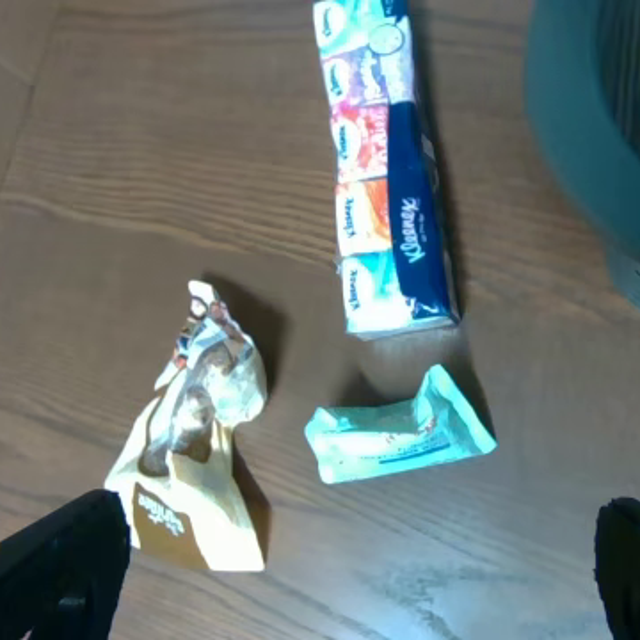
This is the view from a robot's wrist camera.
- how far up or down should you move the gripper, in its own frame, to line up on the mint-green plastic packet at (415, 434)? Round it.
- down 16cm
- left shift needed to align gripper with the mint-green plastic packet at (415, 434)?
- nope
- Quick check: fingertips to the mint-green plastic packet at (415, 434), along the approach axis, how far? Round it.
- 23cm
